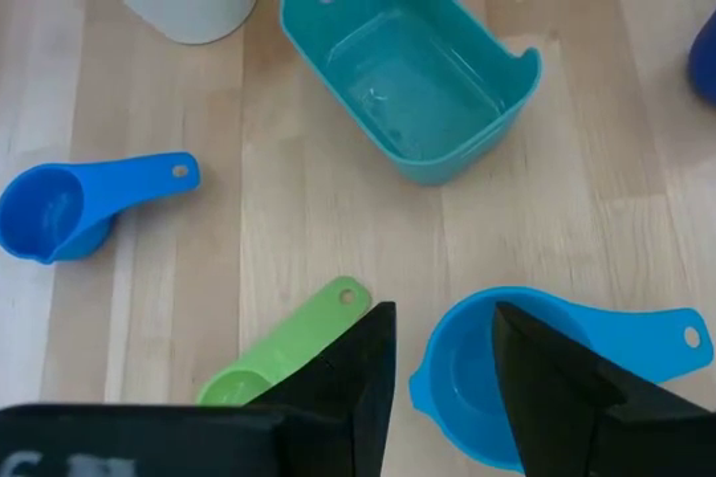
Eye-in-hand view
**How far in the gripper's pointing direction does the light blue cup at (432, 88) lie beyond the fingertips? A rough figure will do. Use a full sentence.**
The axial distance from the jaws to the light blue cup at (432, 88) is 24 cm.

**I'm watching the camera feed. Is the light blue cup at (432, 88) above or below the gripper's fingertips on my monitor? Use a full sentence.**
The light blue cup at (432, 88) appears above the gripper's fingertips in the image.

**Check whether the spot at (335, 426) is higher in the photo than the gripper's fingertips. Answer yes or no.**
No.

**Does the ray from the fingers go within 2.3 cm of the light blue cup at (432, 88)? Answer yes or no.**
no

